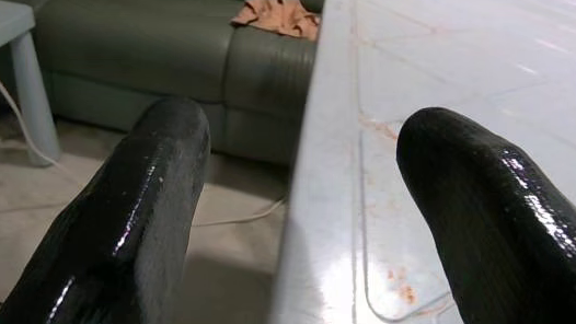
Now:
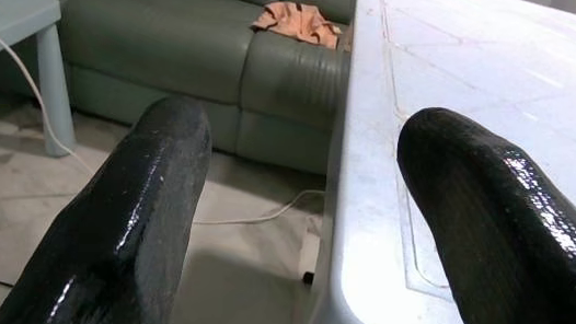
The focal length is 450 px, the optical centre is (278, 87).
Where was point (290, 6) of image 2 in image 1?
out of view
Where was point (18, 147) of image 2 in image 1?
[1, 159]
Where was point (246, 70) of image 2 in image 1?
[229, 68]
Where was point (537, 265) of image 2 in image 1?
on the gripper
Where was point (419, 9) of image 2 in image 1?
out of view
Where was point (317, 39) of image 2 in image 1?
[299, 32]
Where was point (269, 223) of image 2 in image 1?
[261, 221]
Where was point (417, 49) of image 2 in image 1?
[388, 44]
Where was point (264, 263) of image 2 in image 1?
[257, 262]
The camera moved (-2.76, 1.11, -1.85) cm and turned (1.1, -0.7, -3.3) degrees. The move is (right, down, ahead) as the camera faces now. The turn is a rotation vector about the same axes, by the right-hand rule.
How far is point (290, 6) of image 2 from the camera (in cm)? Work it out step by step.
In image 1: out of view, so can't triangulate
Estimated depth: about 131.4 cm
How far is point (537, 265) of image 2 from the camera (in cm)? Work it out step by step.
In image 1: it moves with the camera, so can't triangulate
Estimated depth: about 5.9 cm
